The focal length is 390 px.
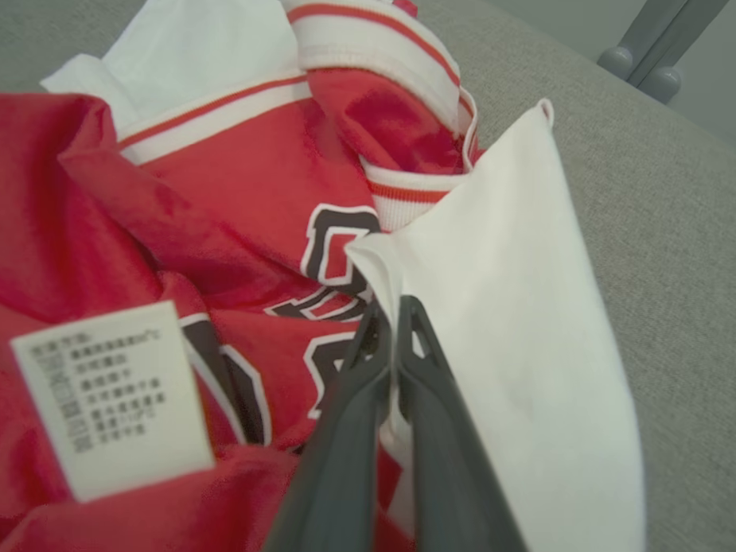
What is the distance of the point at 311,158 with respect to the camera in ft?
0.484

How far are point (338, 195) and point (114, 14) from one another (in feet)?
0.500

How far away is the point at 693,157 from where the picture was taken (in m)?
0.194

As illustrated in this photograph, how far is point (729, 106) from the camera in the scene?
412 millimetres

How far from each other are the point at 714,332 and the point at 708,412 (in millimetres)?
34

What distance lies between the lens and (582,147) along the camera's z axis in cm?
18.9

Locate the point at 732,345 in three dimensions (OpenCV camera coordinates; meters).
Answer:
(0.147, 0.028, 0.149)

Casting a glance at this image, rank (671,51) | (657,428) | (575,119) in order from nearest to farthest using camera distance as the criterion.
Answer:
(657,428) < (575,119) < (671,51)

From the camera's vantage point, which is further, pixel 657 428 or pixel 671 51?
pixel 671 51

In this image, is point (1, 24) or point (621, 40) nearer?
point (1, 24)

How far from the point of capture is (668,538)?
119 millimetres

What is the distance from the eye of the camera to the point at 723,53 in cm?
38.4

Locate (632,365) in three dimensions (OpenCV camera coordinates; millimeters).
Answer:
(98, 33, 142)

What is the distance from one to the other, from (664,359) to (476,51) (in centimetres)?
17.7

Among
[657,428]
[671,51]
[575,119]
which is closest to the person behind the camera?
[657,428]

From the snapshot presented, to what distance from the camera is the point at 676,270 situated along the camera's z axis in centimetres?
16.2

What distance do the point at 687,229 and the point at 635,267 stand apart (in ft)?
0.132

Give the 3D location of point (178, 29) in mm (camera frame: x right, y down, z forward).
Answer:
(-87, -113, 178)

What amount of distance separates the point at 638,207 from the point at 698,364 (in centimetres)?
7.3

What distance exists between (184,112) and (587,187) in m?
0.177

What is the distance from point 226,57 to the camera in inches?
6.70

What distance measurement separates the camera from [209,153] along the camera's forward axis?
0.483 ft
